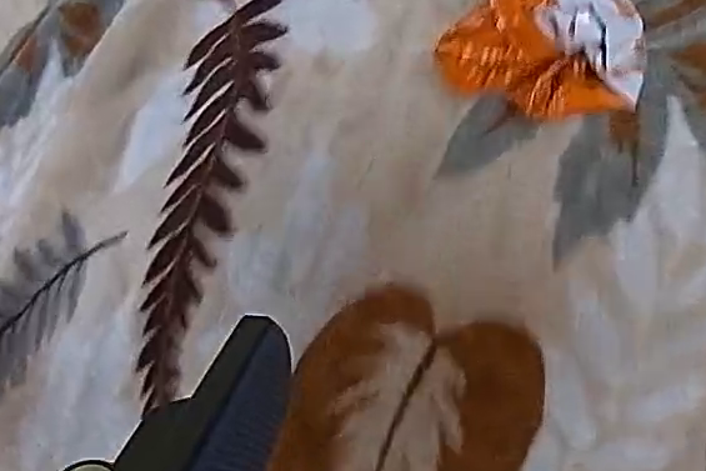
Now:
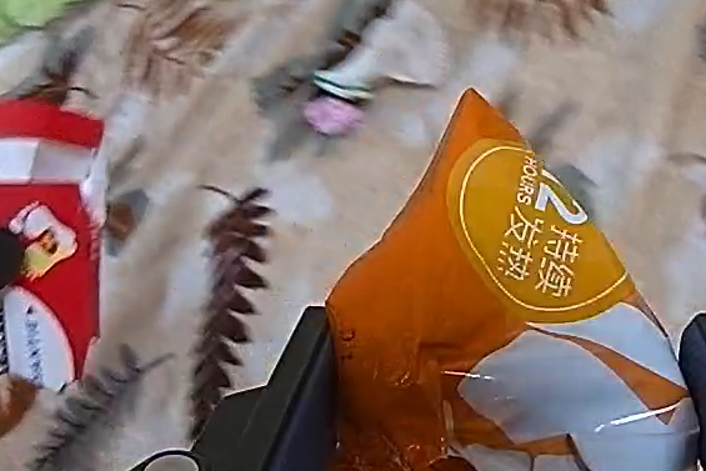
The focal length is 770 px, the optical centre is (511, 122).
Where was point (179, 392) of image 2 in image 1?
[129, 295]
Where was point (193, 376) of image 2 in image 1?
[148, 274]
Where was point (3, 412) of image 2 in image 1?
out of view
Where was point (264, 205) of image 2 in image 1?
[276, 23]
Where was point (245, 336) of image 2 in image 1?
[226, 224]
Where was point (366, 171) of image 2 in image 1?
out of view
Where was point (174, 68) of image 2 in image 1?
out of view
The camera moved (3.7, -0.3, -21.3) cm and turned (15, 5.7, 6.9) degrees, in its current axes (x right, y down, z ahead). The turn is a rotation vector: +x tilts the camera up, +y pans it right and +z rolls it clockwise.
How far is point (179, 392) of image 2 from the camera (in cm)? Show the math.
Same point in image 1: (129, 295)
Lens distortion: too large to triangulate
Depth by eye ≈ 50.4 cm
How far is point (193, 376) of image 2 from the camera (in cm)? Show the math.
Same point in image 1: (148, 274)
Lens distortion: too large to triangulate
Depth by eye ≈ 50.8 cm
